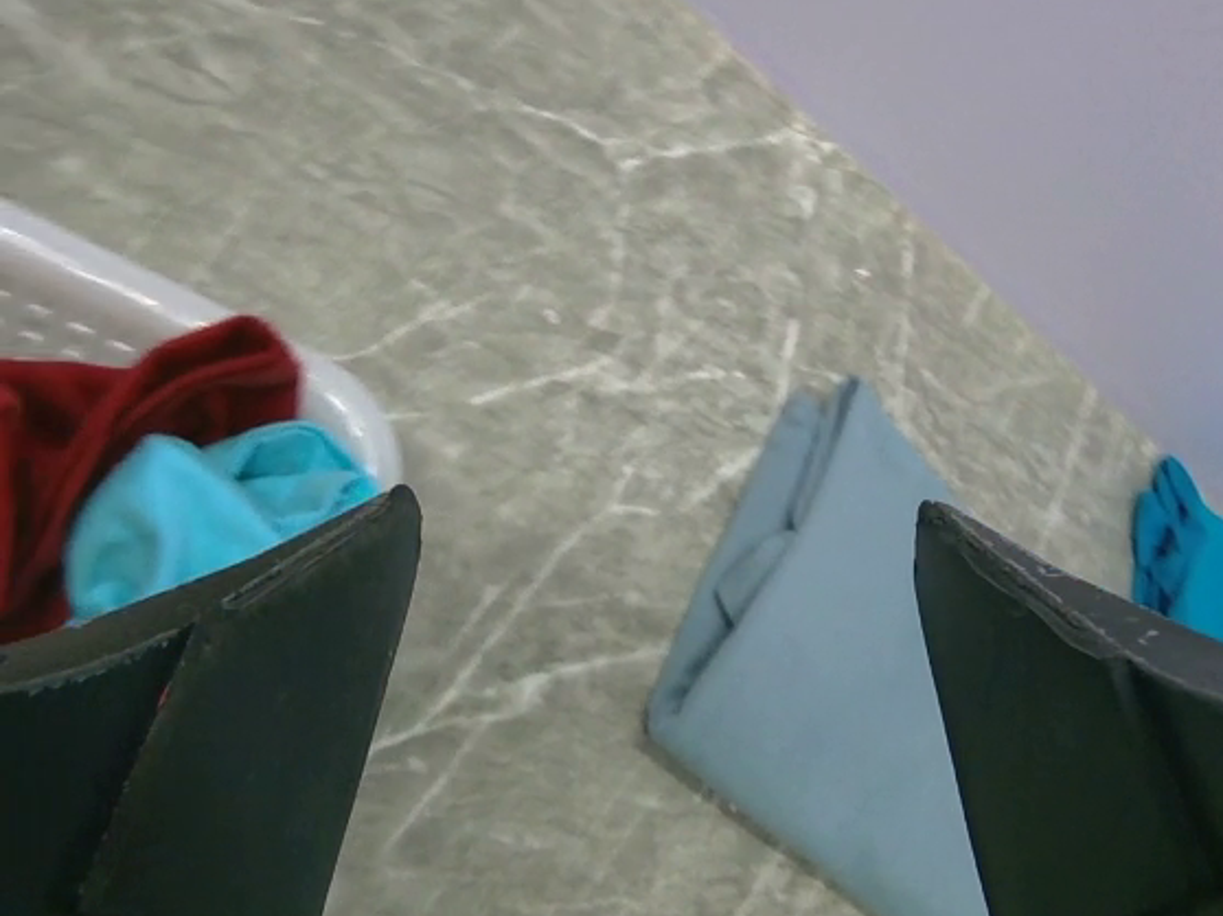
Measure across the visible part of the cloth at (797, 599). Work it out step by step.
True size ≈ 23.9 cm
Edge pixels: (780, 420), (824, 876)
Apparent size = sqrt((824 - 780)^2 + (876 - 420)^2) = 458 px
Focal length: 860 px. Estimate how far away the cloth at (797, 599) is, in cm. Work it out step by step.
Distance from the camera = focal length * true size / apparent size = 860 * 23.9 / 458 = 44.9 cm
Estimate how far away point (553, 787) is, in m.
0.364
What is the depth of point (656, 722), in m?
0.389
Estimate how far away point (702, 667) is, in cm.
41.7
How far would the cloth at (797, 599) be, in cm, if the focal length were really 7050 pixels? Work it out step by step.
Distance from the camera = focal length * true size / apparent size = 7050 * 23.9 / 458 = 367.9 cm
